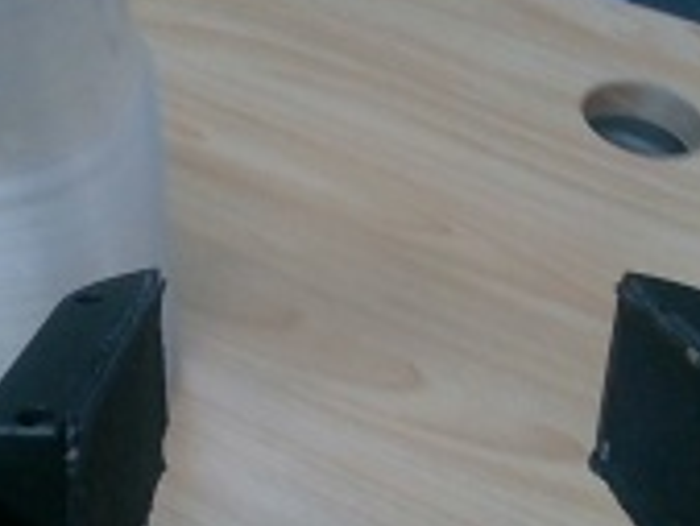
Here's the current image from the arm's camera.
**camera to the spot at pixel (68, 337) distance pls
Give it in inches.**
Its depth is about 3.3 inches.

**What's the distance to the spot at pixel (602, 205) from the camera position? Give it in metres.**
That's 0.328 metres.

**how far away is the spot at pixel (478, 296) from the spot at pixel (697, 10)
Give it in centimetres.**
Around 153.7 centimetres, point to point.

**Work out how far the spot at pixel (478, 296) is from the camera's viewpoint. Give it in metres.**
The camera is 0.291 metres from the spot at pixel (478, 296).

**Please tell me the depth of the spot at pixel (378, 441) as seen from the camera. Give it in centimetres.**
24.9 centimetres from the camera.

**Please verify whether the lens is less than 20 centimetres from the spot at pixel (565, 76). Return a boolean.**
false

